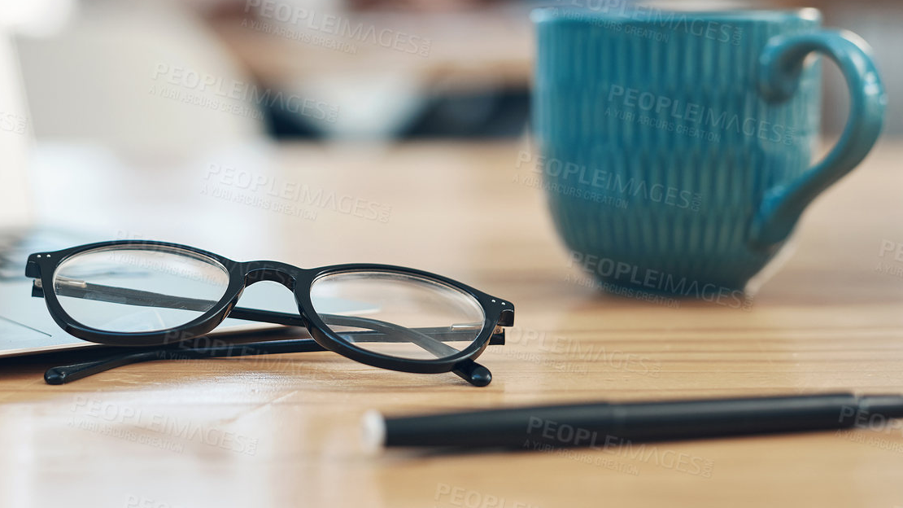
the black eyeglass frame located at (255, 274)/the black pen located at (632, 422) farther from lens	the black eyeglass frame
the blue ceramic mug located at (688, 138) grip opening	4 inches
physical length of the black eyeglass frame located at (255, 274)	5 inches
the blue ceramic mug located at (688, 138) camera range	20 inches
